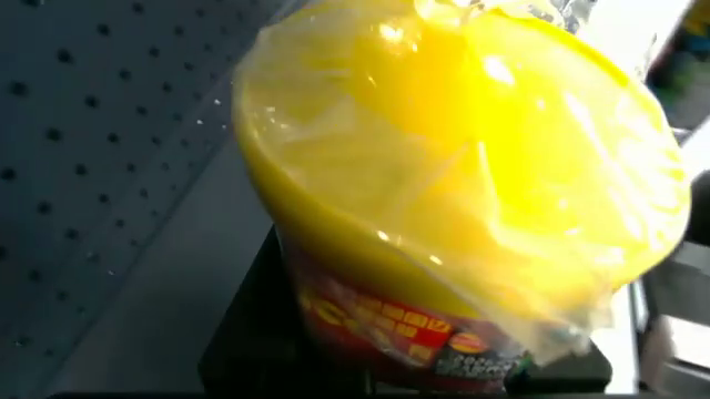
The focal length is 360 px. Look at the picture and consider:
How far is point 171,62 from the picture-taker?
0.234 m

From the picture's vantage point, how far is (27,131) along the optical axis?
157 millimetres

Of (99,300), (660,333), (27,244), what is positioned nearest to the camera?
(27,244)

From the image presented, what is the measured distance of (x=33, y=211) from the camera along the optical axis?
168 mm

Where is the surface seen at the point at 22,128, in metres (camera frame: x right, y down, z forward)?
(-0.142, -0.034, 0.155)

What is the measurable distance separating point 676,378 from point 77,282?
54.2 cm

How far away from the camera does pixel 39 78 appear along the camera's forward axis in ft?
0.514

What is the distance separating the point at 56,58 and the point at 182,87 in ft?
0.302

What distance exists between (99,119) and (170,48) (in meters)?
0.070

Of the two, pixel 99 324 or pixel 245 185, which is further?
pixel 245 185

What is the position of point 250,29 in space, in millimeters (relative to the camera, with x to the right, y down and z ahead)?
(-93, -159, 323)

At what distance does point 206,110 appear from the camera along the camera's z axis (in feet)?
0.945

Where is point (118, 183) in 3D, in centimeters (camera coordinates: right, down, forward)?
(-14.0, -1.4, 21.4)

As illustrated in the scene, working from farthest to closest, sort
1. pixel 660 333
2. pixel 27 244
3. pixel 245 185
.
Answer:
pixel 660 333, pixel 245 185, pixel 27 244

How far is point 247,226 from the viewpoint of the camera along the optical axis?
27.3 centimetres

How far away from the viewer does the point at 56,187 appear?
0.176 m

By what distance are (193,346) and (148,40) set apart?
7.27 inches

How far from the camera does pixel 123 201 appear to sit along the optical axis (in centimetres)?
22.2

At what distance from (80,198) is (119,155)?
0.109 feet

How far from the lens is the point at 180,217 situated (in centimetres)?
27.2

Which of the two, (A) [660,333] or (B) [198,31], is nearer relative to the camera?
(B) [198,31]

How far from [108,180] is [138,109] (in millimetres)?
47
